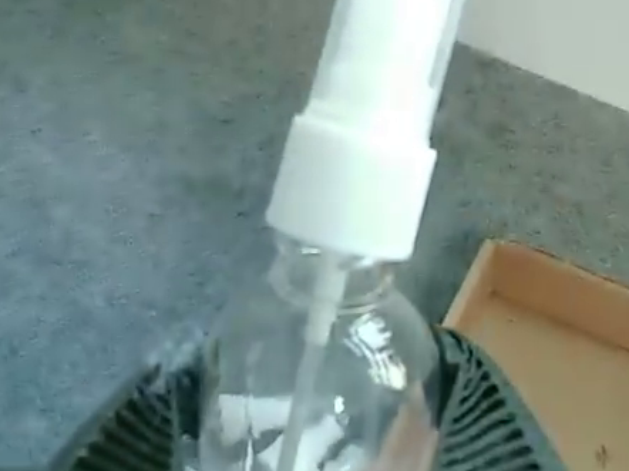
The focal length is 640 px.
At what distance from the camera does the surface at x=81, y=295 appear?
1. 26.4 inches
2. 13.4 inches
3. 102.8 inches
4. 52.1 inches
2. 13.4 inches
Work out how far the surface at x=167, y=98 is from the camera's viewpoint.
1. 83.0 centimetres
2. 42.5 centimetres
2. 42.5 centimetres
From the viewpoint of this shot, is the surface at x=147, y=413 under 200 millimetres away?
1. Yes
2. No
1. Yes
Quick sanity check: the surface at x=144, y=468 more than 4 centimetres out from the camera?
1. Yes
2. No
1. Yes
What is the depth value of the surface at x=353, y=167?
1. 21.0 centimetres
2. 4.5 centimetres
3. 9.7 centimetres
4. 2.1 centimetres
3. 9.7 centimetres
